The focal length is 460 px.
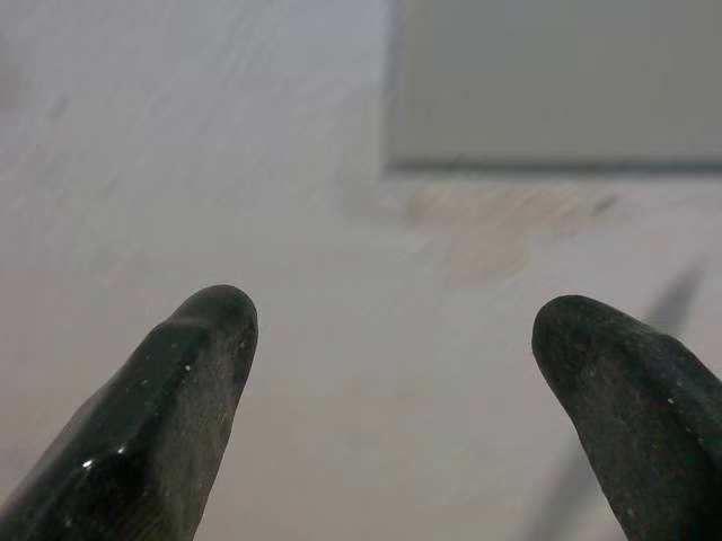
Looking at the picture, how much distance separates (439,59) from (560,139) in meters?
0.057

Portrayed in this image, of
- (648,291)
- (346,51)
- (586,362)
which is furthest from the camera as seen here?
(648,291)

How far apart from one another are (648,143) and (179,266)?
19.9cm

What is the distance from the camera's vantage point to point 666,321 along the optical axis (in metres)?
0.221

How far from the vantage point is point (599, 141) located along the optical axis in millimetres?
180

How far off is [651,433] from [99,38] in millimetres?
193

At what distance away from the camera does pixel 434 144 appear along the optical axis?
0.179 meters

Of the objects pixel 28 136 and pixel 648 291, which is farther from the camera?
pixel 648 291

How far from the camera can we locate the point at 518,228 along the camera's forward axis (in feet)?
0.646

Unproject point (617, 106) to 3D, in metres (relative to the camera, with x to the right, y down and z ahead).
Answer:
(0.097, -0.062, 0.174)

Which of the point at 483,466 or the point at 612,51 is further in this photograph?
the point at 483,466

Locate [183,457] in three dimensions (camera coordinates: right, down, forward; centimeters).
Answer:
(-2.5, 2.7, 6.5)

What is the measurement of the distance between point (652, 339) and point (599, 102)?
131mm

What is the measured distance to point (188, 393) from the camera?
0.066 metres

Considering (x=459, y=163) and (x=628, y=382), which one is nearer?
(x=628, y=382)

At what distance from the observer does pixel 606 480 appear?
7.8cm

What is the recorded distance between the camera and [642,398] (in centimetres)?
6.8

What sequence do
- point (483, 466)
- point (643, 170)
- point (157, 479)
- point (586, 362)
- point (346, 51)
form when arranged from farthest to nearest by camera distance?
point (483, 466) → point (643, 170) → point (346, 51) → point (586, 362) → point (157, 479)

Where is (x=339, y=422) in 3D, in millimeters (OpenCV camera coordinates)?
(-13, 81, 244)

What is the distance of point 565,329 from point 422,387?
153 millimetres

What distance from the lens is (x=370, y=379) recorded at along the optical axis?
0.761 feet

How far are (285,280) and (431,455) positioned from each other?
0.444 feet

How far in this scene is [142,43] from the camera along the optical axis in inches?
6.34
